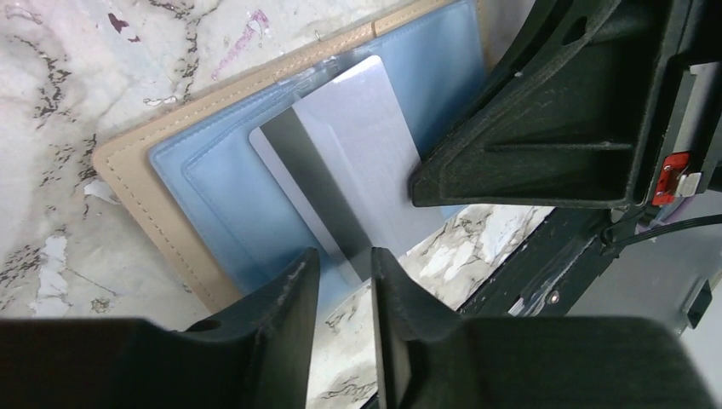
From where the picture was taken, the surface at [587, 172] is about 15cm away.
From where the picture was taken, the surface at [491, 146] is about 14cm away.
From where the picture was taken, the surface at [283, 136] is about 13cm away.
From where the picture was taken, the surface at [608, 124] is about 14cm away.
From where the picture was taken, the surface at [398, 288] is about 10cm away.
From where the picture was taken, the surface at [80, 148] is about 10cm away.
